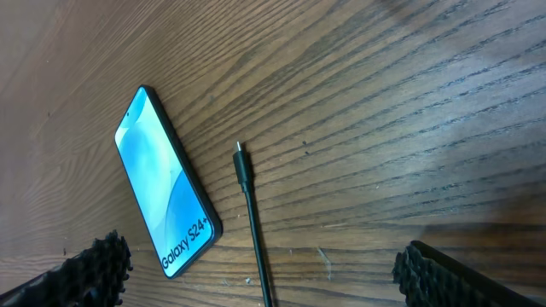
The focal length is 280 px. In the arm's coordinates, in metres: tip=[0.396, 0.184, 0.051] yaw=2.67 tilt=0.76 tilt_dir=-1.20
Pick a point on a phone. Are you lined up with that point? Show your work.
Phone: pixel (177, 209)
Where the gripper would land if lowered straight down: (337, 223)
Gap right in the picture ≈ -0.126 m
Gap up in the picture ≈ -0.004 m
Picture right, in the arm's axes = (cos(yaw), sin(yaw)) = (cos(2.67), sin(2.67)) = (-0.891, 0.454)
Picture up, in the arm's axes = (-sin(yaw), cos(yaw)) = (-0.454, -0.891)
Move = gap right * picture right + gap up * picture up = -0.126 * (-0.891, 0.454) + (-0.004) * (-0.454, -0.891) = (0.114, -0.054) m
Target = tip + move = (0.396, 0.184) + (0.114, -0.054) = (0.510, 0.130) m
Length of the move = sqrt(0.114^2 + (-0.054)^2) = 0.126 m
Lined up (within 0.02 m)? 0.126 >= 0.02, so no
